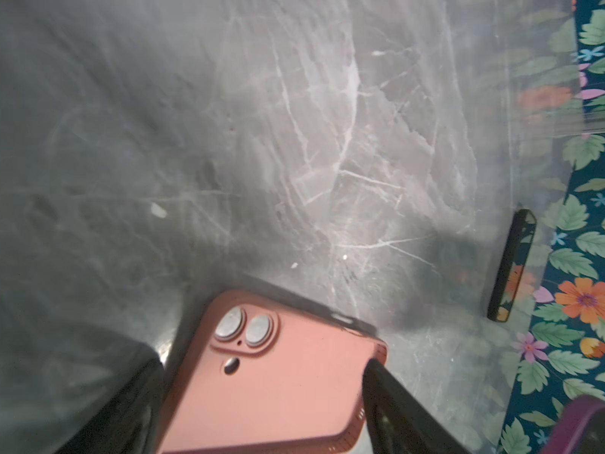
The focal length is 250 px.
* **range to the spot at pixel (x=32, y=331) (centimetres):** 6.2
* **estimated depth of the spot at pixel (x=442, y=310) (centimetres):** 27.7
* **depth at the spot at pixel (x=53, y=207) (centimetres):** 6.2
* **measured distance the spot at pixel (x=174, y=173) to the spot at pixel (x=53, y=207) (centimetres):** 3.5
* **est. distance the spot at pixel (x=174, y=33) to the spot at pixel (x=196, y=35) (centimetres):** 0.7
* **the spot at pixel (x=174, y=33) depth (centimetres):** 7.8
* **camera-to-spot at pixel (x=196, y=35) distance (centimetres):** 8.2
